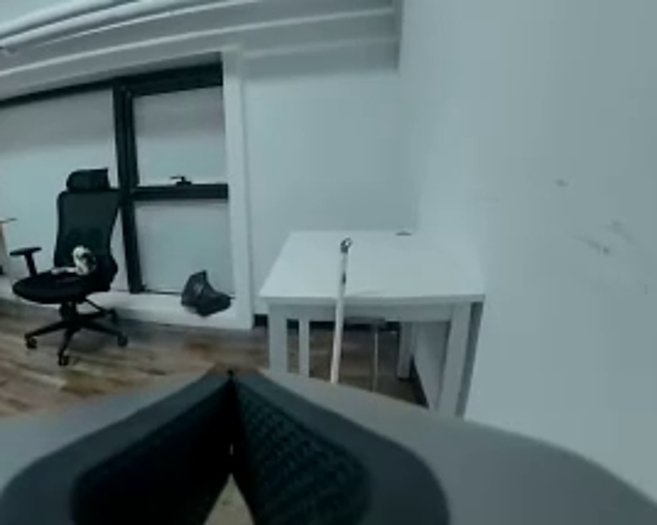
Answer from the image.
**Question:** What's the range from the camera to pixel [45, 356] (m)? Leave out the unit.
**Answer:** 1.893

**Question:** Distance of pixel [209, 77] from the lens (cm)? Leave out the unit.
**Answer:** 225.5

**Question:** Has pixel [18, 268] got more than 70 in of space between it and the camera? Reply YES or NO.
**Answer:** YES

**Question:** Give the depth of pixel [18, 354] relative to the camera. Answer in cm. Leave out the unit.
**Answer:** 184.8

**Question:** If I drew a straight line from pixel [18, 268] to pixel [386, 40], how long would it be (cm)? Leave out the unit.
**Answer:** 365.4

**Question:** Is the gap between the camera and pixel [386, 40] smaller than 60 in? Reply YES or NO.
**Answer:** NO

